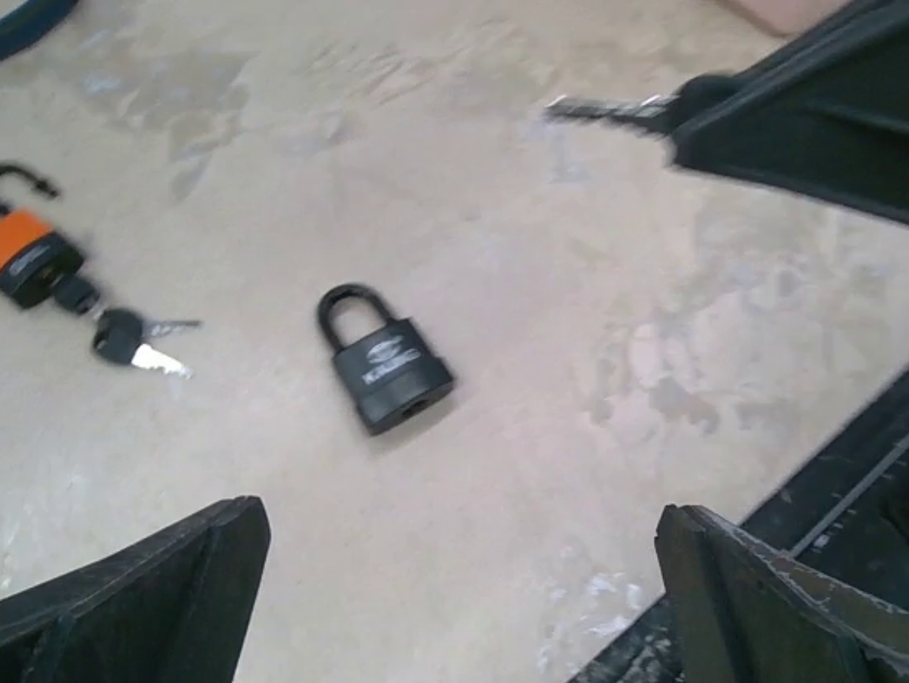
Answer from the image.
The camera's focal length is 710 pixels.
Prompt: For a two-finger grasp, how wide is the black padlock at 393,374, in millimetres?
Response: ~50mm

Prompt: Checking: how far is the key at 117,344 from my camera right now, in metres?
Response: ~0.386m

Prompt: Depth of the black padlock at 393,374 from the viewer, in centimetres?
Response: ~39.0cm

